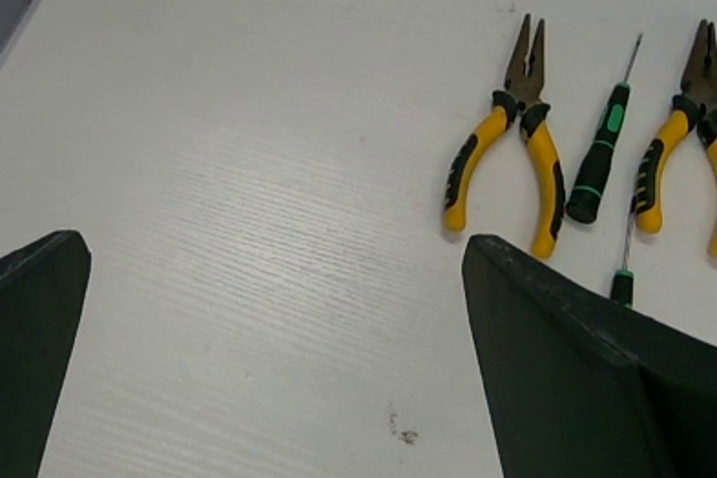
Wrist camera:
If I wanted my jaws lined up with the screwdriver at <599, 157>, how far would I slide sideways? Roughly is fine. Right: 18 cm.
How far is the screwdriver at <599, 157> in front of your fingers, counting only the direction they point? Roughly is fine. 18 cm.
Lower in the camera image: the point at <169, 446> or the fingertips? The point at <169, 446>.
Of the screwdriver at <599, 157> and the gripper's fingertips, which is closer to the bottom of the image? The gripper's fingertips.
